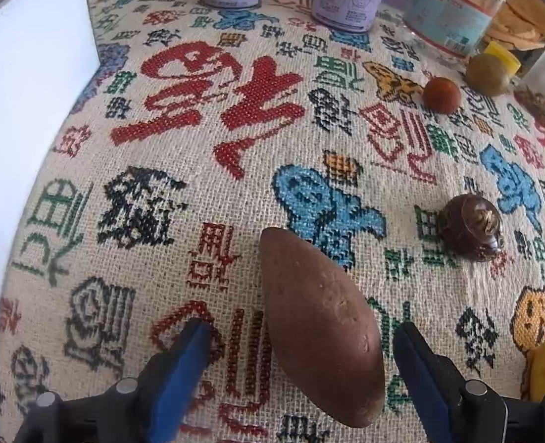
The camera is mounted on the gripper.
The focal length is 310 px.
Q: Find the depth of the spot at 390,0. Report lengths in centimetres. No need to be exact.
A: approx. 33 cm
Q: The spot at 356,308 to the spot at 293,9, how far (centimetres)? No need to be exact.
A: approx. 30 cm
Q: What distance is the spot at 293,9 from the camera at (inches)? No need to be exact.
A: approx. 10 in
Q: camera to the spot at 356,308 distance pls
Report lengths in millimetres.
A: approx. 96 mm
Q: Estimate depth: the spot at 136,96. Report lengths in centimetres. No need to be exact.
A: approx. 18 cm
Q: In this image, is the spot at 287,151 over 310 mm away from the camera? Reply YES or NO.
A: NO
